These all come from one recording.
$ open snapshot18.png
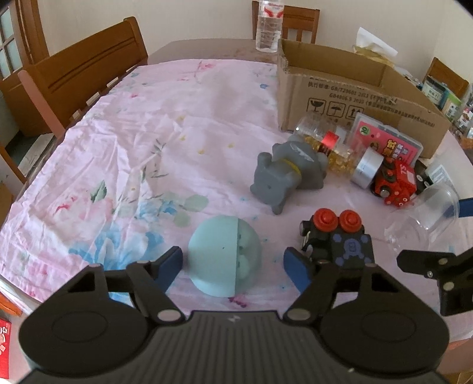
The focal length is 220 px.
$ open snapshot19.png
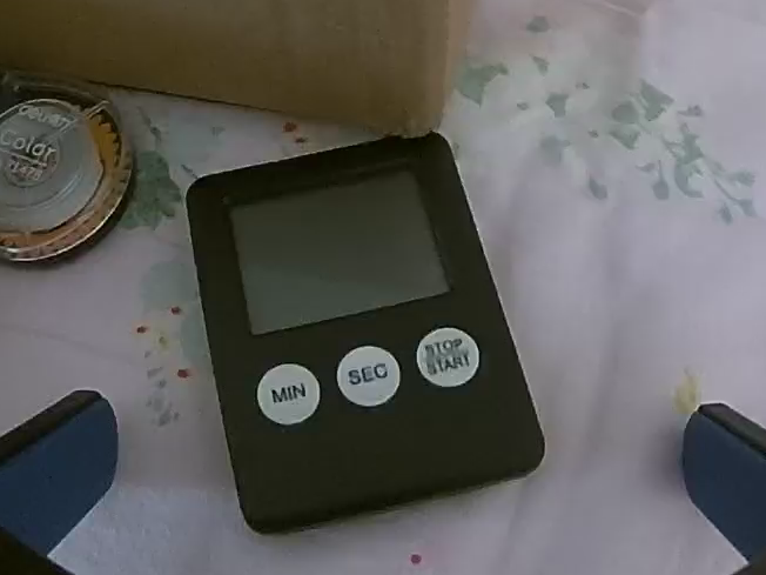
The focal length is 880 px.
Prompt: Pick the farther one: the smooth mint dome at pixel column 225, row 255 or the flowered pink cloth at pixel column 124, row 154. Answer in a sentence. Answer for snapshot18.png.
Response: The flowered pink cloth is more distant.

